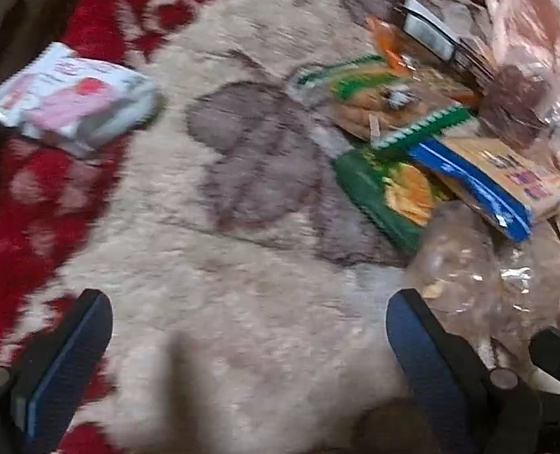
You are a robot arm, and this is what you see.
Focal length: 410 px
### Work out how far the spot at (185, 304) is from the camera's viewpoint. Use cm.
The camera is 16.1cm from the spot at (185, 304).

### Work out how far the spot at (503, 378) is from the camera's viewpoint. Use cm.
The camera is 7.6cm from the spot at (503, 378).

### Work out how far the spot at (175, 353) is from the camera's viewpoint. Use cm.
The camera is 15.4cm from the spot at (175, 353).

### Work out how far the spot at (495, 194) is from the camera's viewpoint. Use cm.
The camera is 15.5cm from the spot at (495, 194).

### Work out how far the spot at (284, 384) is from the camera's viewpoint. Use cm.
The camera is 15.8cm from the spot at (284, 384).

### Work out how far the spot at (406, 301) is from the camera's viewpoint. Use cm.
The camera is 10.8cm from the spot at (406, 301).

